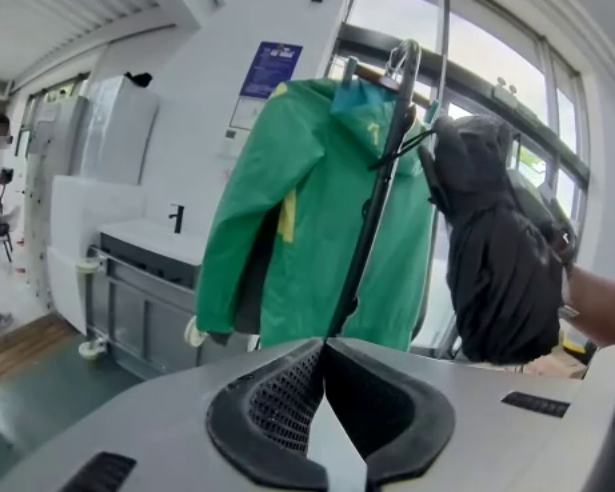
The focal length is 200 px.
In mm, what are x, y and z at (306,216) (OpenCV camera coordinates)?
(-3, -57, 389)

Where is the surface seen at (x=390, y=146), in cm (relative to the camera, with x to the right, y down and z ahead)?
(12.5, -15.3, 27.4)

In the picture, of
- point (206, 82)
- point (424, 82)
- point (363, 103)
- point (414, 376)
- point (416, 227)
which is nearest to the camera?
point (414, 376)

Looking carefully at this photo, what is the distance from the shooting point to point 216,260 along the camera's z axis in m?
0.36

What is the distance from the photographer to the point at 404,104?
0.862 ft

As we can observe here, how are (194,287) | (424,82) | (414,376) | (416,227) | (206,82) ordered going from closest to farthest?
(414,376)
(416,227)
(194,287)
(206,82)
(424,82)

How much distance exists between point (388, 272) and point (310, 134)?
1.122ft

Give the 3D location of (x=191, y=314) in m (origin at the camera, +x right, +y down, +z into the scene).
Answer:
(-0.546, 0.321, 0.859)

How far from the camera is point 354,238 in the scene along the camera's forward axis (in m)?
0.42

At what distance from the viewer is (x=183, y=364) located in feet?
2.87

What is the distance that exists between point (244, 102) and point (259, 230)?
117.6cm

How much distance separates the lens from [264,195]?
0.33m

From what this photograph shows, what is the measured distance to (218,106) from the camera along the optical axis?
1112 millimetres

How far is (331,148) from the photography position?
0.39 metres

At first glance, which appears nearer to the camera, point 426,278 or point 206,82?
point 426,278

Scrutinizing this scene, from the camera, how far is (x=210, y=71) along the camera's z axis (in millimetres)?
1065

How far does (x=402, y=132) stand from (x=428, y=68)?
1873 mm

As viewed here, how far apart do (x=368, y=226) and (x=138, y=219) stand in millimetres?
1593

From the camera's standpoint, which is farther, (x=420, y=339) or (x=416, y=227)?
(x=420, y=339)

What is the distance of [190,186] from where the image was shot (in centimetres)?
121.6

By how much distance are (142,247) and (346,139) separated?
1.08 m

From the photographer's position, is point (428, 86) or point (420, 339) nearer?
point (428, 86)

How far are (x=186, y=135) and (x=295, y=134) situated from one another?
127.7 centimetres
